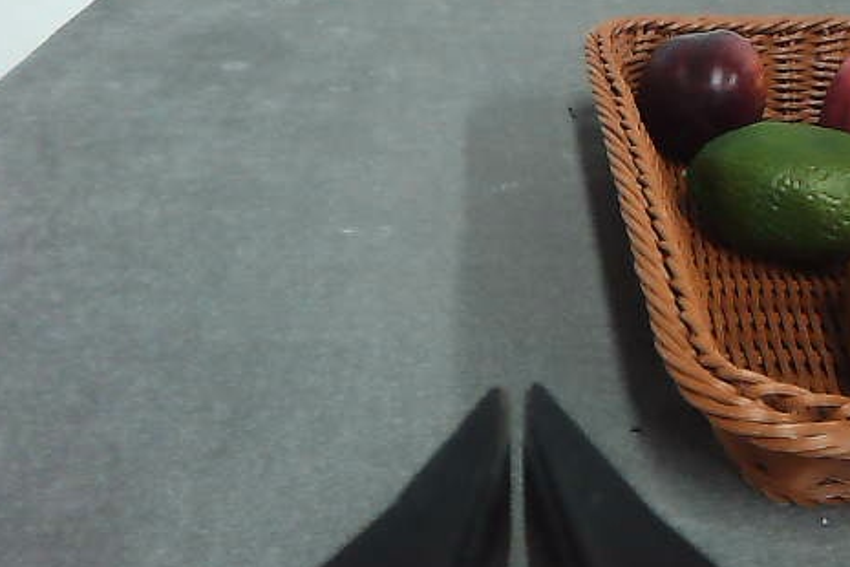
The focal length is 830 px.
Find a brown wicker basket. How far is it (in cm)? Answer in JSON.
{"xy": [746, 330], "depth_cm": 30.8}
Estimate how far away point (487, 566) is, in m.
0.096
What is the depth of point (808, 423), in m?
0.216
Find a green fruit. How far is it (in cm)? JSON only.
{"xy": [786, 191], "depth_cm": 31.8}
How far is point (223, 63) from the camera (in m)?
0.522
